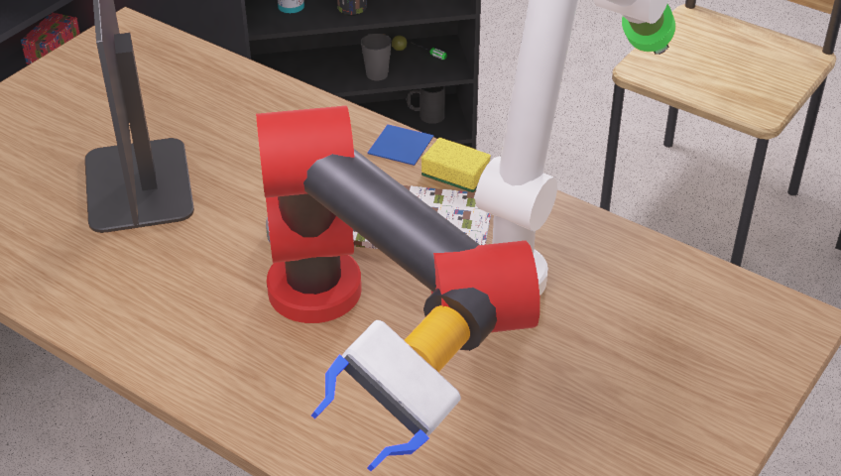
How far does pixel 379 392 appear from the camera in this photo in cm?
143.2

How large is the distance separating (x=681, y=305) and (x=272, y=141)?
700mm

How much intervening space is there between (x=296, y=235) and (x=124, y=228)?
15.43 inches

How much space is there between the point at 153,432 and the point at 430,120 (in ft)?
3.655

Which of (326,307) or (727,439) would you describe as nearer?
(727,439)

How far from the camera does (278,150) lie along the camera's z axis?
5.226 feet

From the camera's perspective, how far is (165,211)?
2.067m

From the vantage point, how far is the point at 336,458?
170.2 cm

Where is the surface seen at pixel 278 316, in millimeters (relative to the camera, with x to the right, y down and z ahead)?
(-213, 118, 1901)

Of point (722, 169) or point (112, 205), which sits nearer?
point (112, 205)

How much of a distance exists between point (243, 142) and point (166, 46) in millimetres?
354

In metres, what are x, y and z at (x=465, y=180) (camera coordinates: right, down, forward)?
(0.075, -0.094, 2.106)

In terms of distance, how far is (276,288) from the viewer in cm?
189.7

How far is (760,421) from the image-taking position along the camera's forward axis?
1.747 m

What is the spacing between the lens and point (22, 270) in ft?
6.494

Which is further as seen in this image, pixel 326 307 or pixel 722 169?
pixel 722 169

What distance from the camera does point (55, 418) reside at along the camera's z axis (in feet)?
9.536
